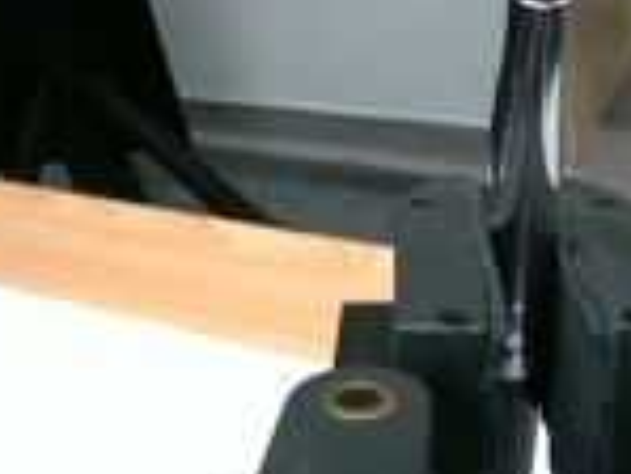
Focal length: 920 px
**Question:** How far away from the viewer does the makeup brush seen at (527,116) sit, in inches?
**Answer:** 3.5in

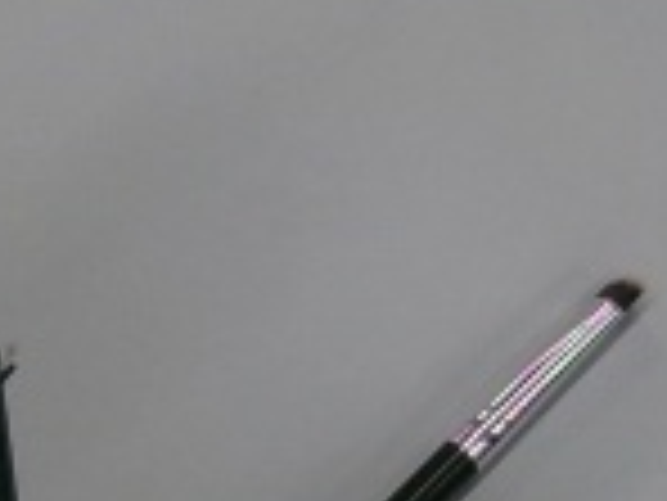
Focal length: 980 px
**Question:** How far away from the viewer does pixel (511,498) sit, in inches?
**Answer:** 6.6in

